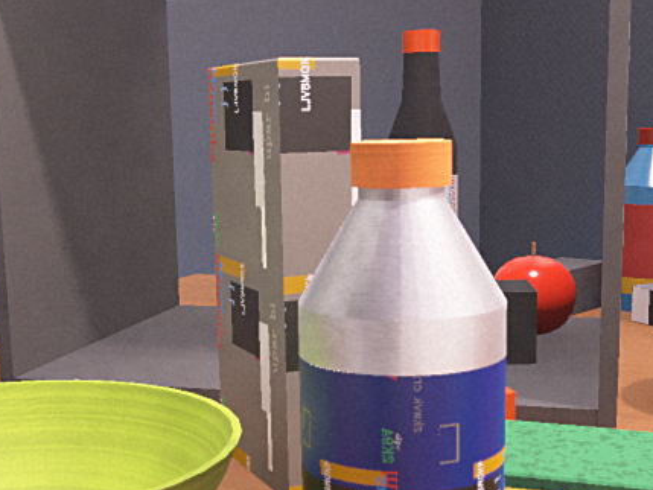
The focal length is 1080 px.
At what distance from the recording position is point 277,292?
1.510 feet

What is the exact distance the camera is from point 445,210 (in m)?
0.32

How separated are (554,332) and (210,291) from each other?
0.39 m

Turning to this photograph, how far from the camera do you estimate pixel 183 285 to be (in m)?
1.09

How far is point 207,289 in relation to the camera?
41.68 inches

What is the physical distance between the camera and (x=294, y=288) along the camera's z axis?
456mm

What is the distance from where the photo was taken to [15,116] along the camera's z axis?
0.67 meters

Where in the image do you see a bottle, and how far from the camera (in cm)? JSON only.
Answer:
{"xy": [402, 431], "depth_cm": 30.5}

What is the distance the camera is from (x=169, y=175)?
89.8 cm

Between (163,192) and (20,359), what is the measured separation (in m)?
0.25

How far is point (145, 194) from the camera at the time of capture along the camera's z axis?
2.796ft

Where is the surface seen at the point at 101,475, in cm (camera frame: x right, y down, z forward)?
(-9.5, 9.7, 44.8)

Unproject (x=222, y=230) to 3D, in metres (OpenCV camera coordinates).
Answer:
(-0.050, -0.007, 0.519)
